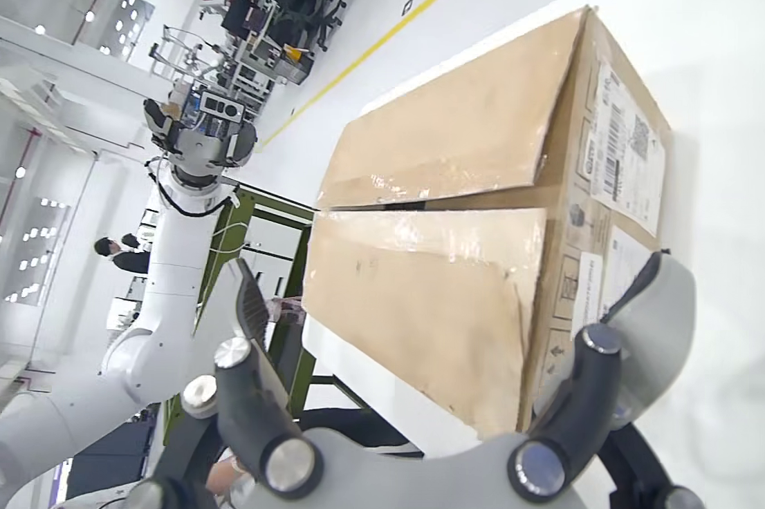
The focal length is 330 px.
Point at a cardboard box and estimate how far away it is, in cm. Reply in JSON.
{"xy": [530, 157], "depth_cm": 18.2}
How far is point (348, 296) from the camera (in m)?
0.307
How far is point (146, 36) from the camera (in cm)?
511.4
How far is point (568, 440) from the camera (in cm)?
6.1
